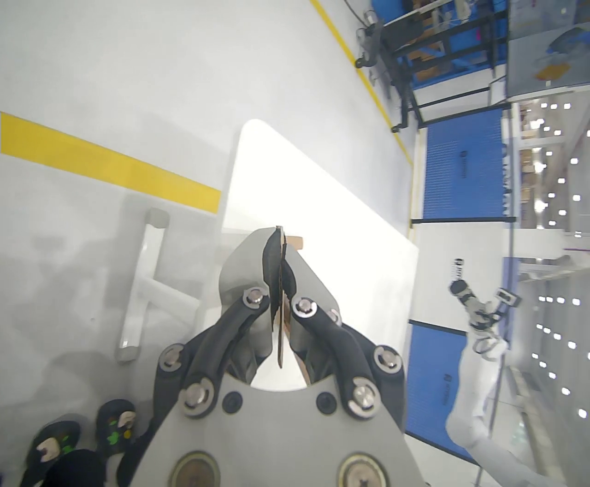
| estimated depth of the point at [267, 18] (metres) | 1.043 |
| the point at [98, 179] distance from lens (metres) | 0.630 |
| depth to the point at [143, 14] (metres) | 0.659 |
